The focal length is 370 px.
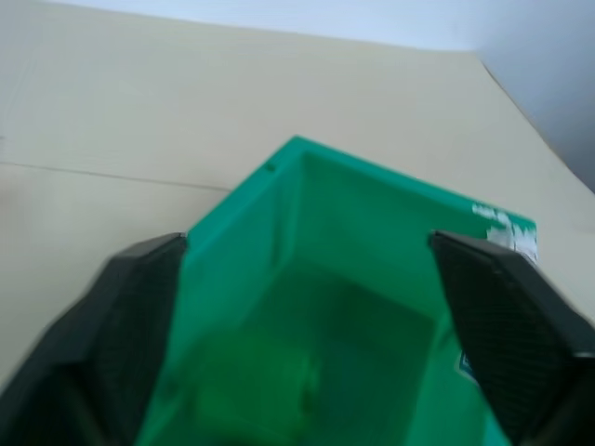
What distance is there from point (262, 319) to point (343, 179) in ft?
0.30

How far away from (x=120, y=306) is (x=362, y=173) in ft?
0.51

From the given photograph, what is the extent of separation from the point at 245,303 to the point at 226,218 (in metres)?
0.07

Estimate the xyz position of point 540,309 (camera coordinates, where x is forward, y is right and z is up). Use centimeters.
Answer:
(6.0, 4.1, -1.4)

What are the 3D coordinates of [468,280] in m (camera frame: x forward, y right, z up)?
(0.081, 0.039, -0.013)

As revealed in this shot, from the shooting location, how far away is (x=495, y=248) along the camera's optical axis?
7.8cm

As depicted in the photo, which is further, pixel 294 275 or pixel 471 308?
pixel 294 275

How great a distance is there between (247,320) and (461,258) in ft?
0.49

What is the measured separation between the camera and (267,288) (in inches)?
8.80

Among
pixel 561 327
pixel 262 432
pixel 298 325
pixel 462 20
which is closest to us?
pixel 561 327

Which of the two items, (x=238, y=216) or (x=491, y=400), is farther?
(x=238, y=216)

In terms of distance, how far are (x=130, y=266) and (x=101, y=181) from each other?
0.844 ft

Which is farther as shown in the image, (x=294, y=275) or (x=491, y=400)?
(x=294, y=275)

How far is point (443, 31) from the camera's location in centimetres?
56.3

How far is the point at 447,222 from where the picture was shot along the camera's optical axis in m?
0.19

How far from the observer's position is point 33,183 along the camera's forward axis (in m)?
0.28

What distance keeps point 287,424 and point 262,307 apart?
74mm

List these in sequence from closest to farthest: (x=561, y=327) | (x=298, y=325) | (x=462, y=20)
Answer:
(x=561, y=327) < (x=298, y=325) < (x=462, y=20)

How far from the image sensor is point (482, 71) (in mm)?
548

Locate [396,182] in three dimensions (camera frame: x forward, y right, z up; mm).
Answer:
(190, 54, 21)

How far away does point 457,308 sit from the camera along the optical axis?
3.40 inches

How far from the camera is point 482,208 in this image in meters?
0.18

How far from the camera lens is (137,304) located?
0.226 ft
